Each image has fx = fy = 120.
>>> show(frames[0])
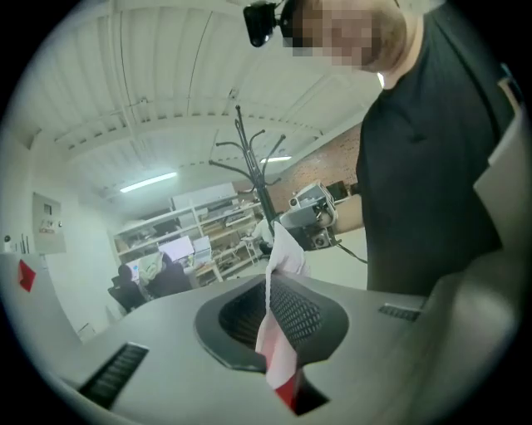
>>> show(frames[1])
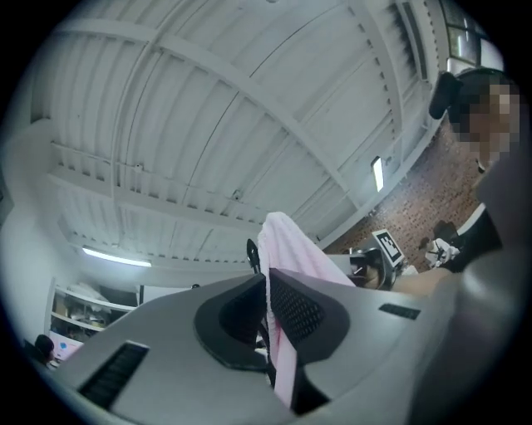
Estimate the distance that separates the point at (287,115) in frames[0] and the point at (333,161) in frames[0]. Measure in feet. ~5.9 ft
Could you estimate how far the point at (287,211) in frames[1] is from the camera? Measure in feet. 7.3 ft.
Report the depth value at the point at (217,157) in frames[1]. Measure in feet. It's 3.8 ft away.
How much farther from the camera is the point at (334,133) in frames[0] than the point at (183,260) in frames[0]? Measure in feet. The point at (334,133) in frames[0] is 3.0 ft farther back.
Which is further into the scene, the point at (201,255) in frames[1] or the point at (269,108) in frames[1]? The point at (201,255) in frames[1].
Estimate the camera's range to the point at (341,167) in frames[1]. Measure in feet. It's 6.0 ft away.
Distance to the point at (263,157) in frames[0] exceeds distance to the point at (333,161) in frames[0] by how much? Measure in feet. The gap is 1.7 ft.
